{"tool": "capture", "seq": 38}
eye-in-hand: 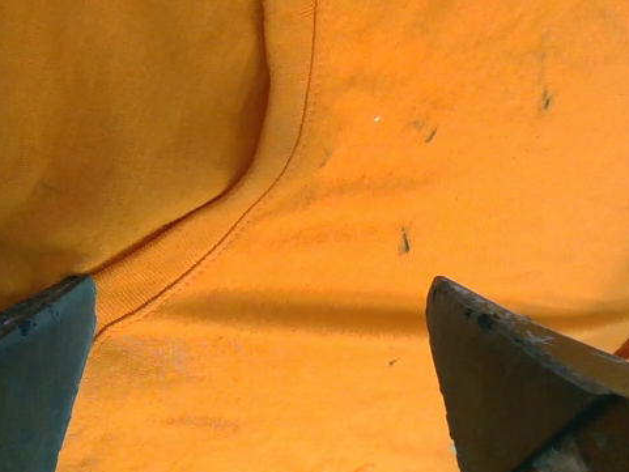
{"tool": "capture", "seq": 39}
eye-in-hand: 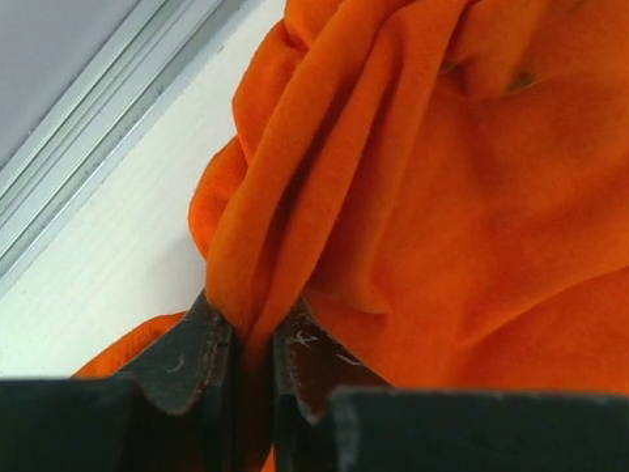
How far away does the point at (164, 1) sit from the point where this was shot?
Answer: Approx. 23.0cm
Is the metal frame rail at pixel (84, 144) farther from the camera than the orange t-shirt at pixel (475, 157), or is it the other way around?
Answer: The metal frame rail
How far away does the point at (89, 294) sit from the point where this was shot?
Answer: Approx. 23.4cm
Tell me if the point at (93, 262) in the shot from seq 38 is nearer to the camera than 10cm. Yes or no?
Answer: No
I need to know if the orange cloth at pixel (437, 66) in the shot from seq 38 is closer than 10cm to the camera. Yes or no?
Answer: No
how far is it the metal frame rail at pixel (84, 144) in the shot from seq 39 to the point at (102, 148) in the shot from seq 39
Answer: Approx. 1.0cm
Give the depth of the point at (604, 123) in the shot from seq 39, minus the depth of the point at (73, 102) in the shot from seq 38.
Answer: 2.2cm
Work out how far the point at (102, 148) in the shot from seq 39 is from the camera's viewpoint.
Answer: Approx. 23.5cm
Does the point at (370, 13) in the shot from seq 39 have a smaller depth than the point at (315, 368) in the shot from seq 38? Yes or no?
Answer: Yes
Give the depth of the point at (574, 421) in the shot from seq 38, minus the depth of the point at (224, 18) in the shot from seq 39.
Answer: -14.0cm
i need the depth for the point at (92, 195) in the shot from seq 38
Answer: Approx. 13.0cm
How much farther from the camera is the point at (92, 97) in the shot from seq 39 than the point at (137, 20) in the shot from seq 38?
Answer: 11.9cm
